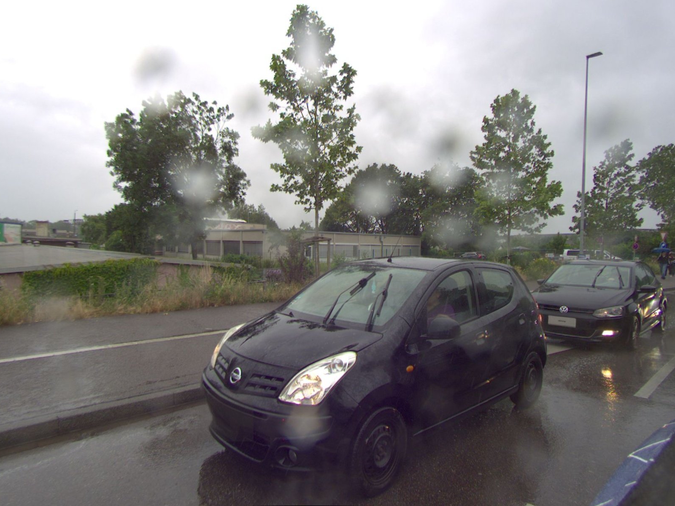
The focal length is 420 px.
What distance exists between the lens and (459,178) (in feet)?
219

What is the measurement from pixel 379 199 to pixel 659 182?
128 feet

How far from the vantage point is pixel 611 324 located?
22.5 ft

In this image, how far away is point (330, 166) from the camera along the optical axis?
11.4 m

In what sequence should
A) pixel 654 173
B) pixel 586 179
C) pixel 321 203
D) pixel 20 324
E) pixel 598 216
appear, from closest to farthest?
pixel 20 324 → pixel 321 203 → pixel 586 179 → pixel 598 216 → pixel 654 173

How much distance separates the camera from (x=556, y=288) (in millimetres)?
7375

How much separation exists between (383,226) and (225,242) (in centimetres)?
3586

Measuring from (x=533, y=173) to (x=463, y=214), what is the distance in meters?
56.2

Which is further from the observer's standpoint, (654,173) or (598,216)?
(654,173)

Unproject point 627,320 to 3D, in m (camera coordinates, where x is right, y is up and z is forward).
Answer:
(4.47, -1.00, 6.85)

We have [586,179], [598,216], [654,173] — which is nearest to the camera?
[586,179]

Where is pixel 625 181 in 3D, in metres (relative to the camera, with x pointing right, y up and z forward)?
(18.29, 4.41, 28.10)

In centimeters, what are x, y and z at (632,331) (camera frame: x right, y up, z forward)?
(450, -115, 679)

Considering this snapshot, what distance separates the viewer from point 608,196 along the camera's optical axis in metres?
29.1

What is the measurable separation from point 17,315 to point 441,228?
59.0m

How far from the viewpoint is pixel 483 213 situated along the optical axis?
20060mm

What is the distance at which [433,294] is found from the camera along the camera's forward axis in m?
3.84

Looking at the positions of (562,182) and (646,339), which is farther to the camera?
(562,182)

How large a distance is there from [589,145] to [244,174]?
86.2 feet

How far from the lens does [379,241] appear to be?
6032 centimetres

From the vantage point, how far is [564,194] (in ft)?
66.8

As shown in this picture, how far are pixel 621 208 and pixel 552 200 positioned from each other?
10.3 meters
